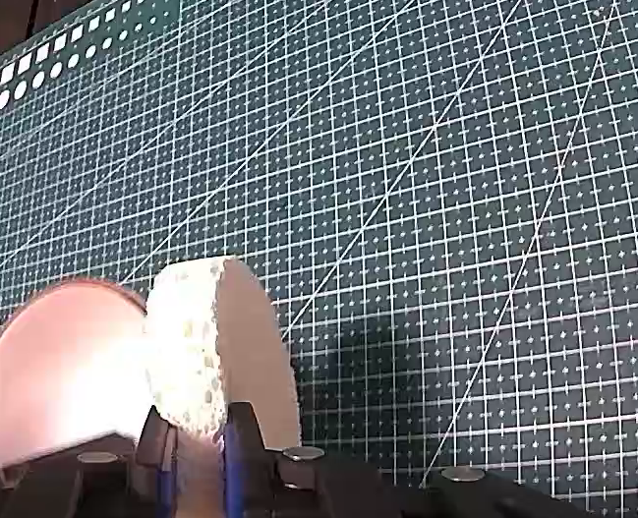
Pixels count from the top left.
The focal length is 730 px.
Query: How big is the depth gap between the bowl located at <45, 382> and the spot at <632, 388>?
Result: 3.0 cm
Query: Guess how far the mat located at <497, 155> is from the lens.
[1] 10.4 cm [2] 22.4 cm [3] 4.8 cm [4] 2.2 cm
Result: [2] 22.4 cm
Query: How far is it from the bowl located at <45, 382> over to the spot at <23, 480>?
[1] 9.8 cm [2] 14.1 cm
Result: [2] 14.1 cm
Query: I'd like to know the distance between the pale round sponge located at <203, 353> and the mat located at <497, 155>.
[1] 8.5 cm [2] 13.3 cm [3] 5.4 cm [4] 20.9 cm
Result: [2] 13.3 cm
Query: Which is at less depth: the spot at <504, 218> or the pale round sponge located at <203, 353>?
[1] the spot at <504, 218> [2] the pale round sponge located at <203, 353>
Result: [2] the pale round sponge located at <203, 353>
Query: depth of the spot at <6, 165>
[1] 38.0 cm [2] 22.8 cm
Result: [1] 38.0 cm
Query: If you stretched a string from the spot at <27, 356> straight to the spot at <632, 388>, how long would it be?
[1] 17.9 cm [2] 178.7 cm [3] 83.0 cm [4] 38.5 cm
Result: [1] 17.9 cm
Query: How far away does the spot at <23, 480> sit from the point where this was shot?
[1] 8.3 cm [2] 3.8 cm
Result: [1] 8.3 cm
